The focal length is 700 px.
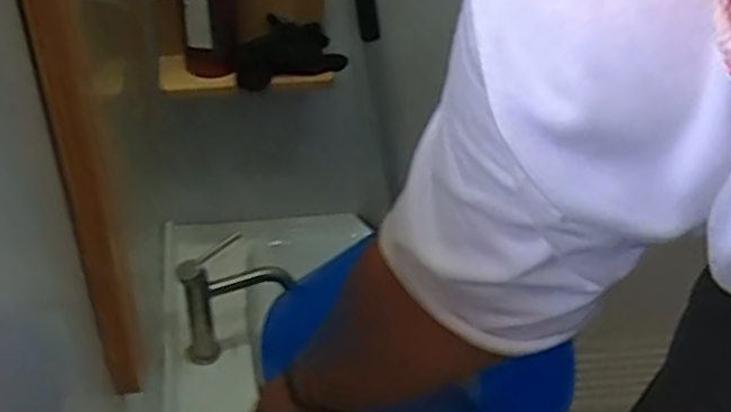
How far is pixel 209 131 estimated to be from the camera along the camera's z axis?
1.013 metres

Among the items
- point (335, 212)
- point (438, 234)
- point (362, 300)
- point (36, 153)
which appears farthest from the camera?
point (335, 212)

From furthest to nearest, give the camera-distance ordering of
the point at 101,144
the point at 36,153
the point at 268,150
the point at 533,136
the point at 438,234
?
1. the point at 268,150
2. the point at 101,144
3. the point at 36,153
4. the point at 438,234
5. the point at 533,136

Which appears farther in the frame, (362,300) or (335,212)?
(335,212)

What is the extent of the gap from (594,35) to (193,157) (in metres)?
0.874

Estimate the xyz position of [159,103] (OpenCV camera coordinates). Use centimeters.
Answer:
(-27.9, -13.8, 92.7)

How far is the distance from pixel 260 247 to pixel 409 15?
0.446 metres

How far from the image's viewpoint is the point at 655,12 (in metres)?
0.205

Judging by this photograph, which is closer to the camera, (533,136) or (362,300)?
(533,136)

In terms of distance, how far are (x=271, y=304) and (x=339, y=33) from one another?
0.384 m

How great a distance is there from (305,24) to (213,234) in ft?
1.322

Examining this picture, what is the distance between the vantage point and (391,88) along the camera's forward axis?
102.4 cm

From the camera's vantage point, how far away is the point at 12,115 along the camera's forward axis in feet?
1.997

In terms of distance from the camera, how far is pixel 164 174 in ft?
3.339

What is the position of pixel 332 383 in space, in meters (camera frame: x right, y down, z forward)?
(-0.026, 0.137, 0.547)

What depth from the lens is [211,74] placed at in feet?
3.002

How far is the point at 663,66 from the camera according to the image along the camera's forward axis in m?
0.213

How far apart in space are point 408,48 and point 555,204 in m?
0.794

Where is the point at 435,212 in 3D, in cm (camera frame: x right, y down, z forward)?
(3.3, 0.3, 34.2)

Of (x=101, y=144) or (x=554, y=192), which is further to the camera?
(x=101, y=144)

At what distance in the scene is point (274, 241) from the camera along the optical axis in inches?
46.30

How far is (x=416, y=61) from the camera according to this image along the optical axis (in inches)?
40.56

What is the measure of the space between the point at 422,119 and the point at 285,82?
0.259 meters
